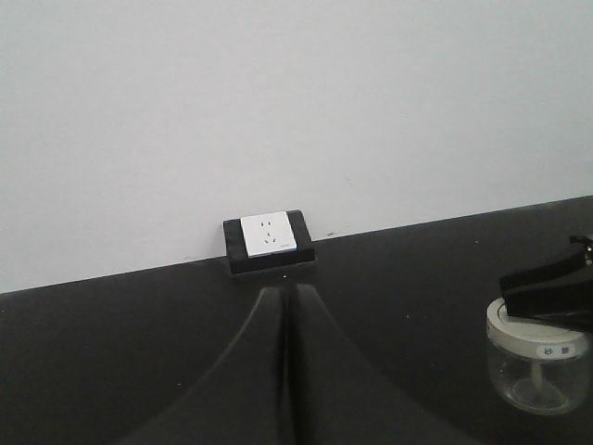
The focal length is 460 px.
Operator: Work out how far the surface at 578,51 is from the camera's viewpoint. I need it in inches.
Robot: 34.8 in or so.
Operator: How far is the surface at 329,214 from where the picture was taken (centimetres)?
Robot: Estimated at 87.3 cm.
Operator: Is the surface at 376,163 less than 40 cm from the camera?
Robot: no
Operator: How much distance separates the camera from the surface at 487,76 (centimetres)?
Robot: Maybe 85.7 cm.
